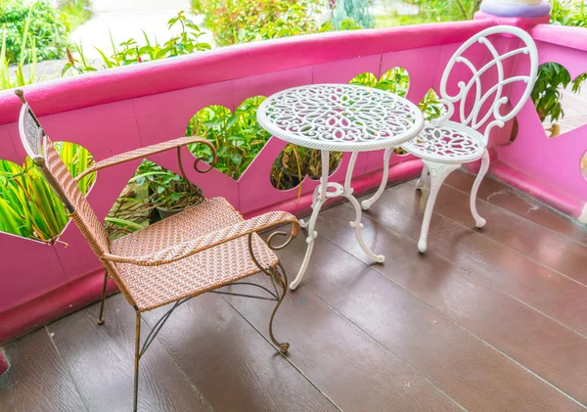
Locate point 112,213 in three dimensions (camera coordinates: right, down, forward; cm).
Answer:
(-84, 4, 192)

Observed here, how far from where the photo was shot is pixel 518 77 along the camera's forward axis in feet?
5.87

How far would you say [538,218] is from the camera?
221cm

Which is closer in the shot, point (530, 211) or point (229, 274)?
point (229, 274)

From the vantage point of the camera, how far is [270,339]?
1518 millimetres

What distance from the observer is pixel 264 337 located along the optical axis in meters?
1.53

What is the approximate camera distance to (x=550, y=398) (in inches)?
53.6

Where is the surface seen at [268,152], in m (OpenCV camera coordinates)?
(-0.12, -0.25, 1.91)

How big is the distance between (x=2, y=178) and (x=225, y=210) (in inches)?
33.1

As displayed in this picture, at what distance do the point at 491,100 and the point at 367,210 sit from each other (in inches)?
40.5

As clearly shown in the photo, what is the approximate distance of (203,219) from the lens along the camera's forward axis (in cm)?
145

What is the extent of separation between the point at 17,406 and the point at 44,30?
3133 millimetres

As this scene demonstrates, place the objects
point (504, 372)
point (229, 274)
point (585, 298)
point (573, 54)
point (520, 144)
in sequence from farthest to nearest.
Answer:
point (520, 144) > point (573, 54) > point (585, 298) > point (504, 372) > point (229, 274)

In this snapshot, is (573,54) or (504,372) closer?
(504,372)

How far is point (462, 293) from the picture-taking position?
1.75m

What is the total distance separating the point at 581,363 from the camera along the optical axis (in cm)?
147

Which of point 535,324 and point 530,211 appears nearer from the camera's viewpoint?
point 535,324

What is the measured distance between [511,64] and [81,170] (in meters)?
2.32

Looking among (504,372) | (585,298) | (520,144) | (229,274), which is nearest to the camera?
(229,274)

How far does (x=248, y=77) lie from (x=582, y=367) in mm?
1649

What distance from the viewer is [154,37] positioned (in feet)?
7.64

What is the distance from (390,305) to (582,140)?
140cm

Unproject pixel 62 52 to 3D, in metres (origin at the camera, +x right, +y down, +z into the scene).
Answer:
(-1.83, -1.21, 3.24)
